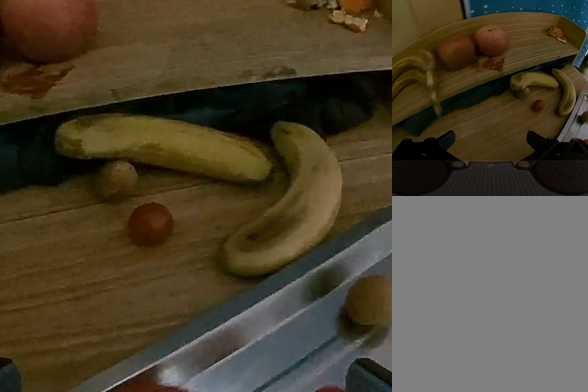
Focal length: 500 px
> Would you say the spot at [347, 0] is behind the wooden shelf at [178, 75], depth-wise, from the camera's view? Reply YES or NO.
YES.
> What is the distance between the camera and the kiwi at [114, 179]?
311 mm.
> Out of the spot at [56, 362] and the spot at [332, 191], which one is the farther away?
The spot at [332, 191].
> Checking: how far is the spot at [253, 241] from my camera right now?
270 mm.
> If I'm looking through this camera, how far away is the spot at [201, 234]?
305 mm.
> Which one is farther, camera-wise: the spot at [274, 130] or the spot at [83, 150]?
The spot at [274, 130].
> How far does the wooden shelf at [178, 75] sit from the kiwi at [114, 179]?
78 mm.
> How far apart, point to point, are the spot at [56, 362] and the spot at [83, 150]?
121 mm.
